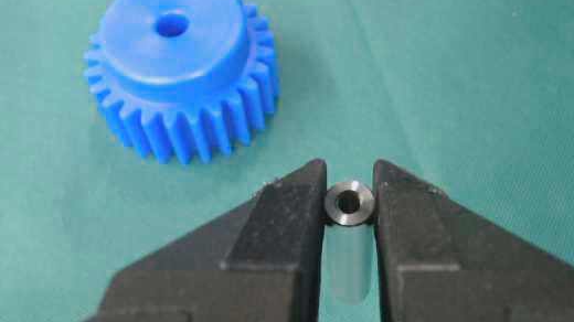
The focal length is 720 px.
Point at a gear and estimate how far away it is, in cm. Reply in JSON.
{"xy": [180, 74], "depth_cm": 27.6}
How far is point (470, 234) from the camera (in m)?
0.109
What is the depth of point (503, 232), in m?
0.111
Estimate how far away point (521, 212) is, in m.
0.293
